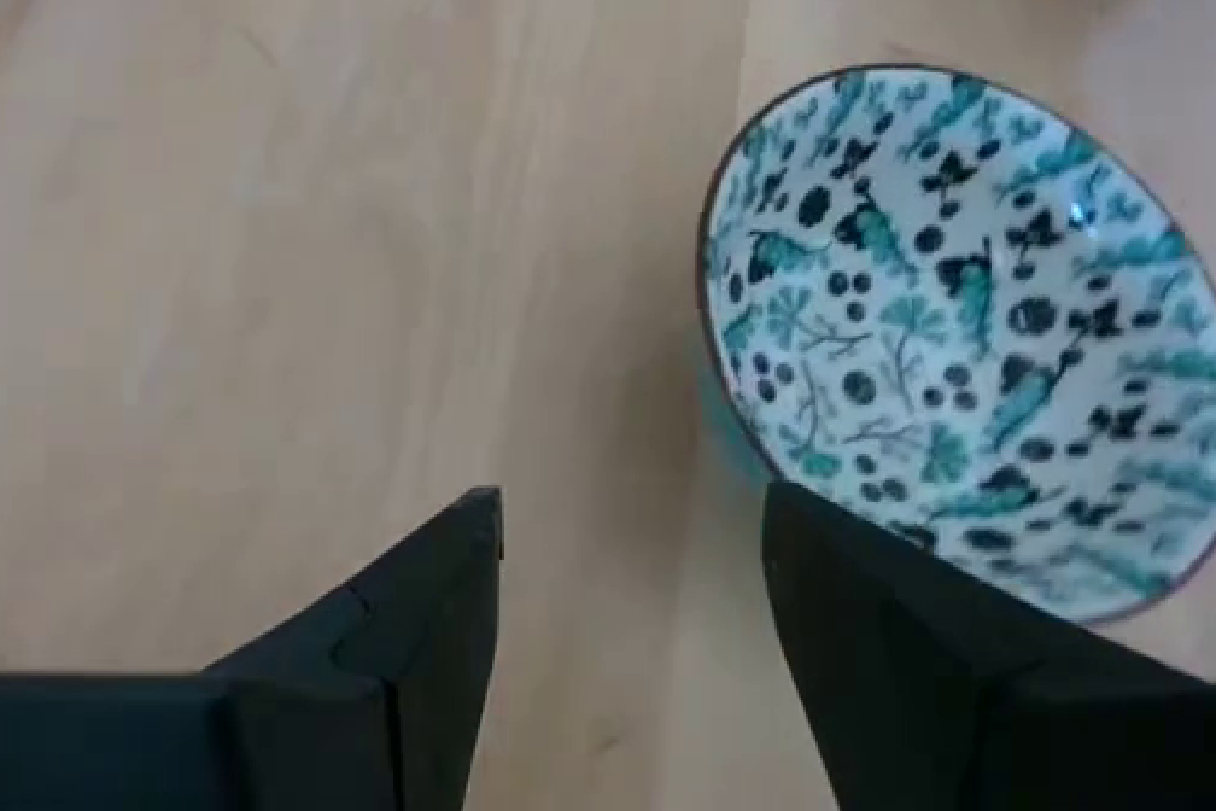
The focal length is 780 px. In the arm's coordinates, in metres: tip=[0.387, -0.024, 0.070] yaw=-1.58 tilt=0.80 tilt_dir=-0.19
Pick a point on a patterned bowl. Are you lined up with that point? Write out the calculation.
Patterned bowl: at (973, 351)
Where the gripper would land if lowered vertically: (538, 593)
Offset right in the picture ≈ 0.105 m
Offset up in the picture ≈ 0.059 m
Picture right, in the arm's axes = (cos(yaw), sin(yaw)) = (cos(-1.58), sin(-1.58)) = (-0.009, -1.000)
Picture up, in the arm's axes = (-sin(yaw), cos(yaw)) = (1.000, -0.009)
Move = offset right · picture right + offset up · picture up = 0.105 · (-0.009, -1.000) + 0.059 · (1.000, -0.009) = (0.058, -0.106) m
New position = tip + move = (0.387, -0.024) + (0.058, -0.106) = (0.445, -0.130) m
Distance to move = √(0.058² + (-0.106)²) = 0.121 m
Lined up (within 0.02 m)? 0.121 ≥ 0.02, so no
